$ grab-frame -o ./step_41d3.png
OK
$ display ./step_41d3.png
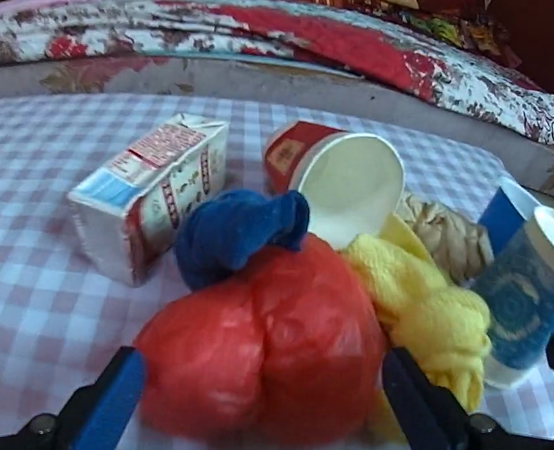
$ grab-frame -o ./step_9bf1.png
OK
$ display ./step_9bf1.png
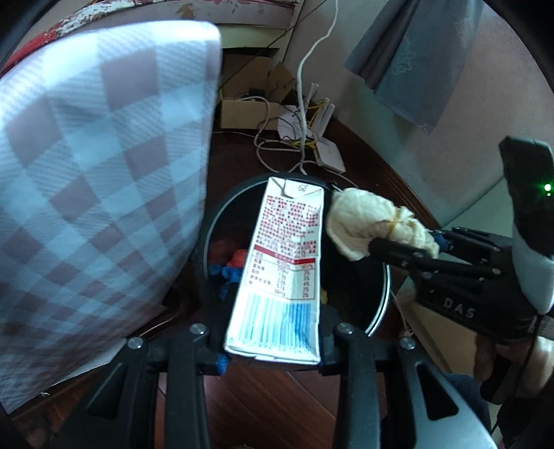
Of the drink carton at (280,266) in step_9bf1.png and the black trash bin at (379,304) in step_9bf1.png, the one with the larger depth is the black trash bin.
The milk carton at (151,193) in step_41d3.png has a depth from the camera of 6 inches.
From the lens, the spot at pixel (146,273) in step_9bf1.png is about 5 inches away.
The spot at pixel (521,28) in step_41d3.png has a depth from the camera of 39 inches.
